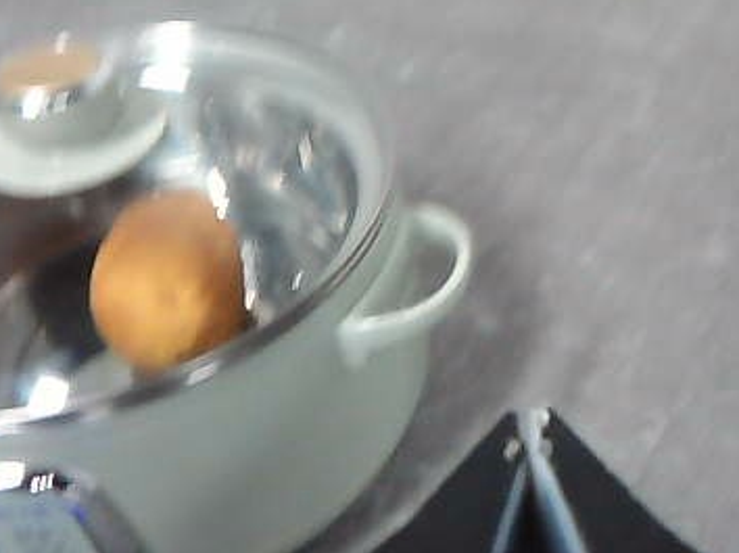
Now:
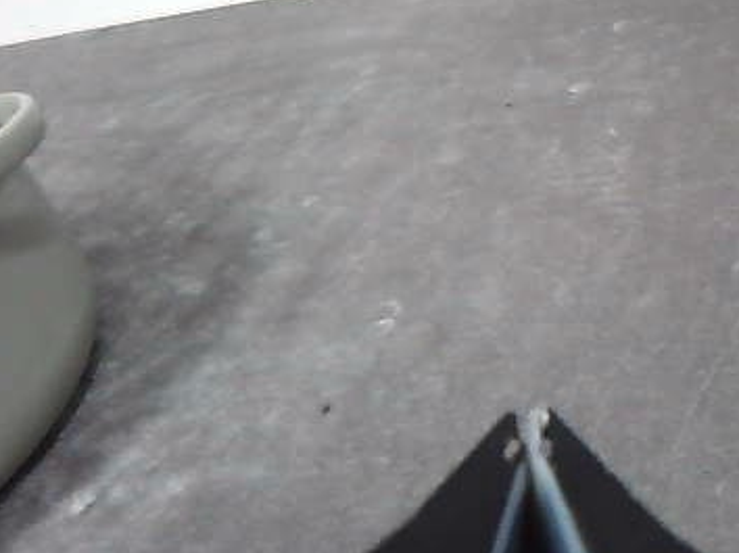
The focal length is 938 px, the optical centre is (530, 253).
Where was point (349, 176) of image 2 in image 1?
[624, 240]
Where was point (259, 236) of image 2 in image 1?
[543, 284]
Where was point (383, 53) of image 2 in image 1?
[661, 82]
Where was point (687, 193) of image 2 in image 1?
out of view
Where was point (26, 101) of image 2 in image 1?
[459, 240]
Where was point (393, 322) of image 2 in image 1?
[657, 436]
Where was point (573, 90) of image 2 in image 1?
out of view
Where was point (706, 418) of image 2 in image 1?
out of view
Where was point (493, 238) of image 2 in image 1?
out of view
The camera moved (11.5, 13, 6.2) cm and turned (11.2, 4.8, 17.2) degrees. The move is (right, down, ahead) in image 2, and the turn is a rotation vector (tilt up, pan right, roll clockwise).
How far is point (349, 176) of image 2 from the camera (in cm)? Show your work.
Same point in image 1: (624, 240)
Lens distortion: small
Without the rotation = (624, 240) rotated by (-11.2, -4.8, -17.2) degrees = (566, 406)
Disparity in y = 406 - 176 = 230 px
Pixels from centre = 406 - 253 = 153 px
Depth = (focal length · move down - pixels from centre · move ahead) / disparity = (938 · 13 - 153 · 6.2) / 230 = (12194 - 948.6) / 230 = 11245.4 / 230 = 48.9 cm
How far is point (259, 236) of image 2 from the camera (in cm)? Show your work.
Same point in image 1: (543, 284)
Lens distortion: small
Without the rotation = (543, 284) rotated by (-11.2, -4.8, -17.2) degrees = (501, 475)
Disparity in x = 501 - 259 = 242 px
Pixels from centre = 501 - 530 = -29 px
Depth = (focal length · move right - pixels from centre · move ahead) / disparity = (938 · 11.5 - (-29) · 6.2) / 242 = (10787 - (-179.8)) / 242 = 10966.8 / 242 = 45.3 cm
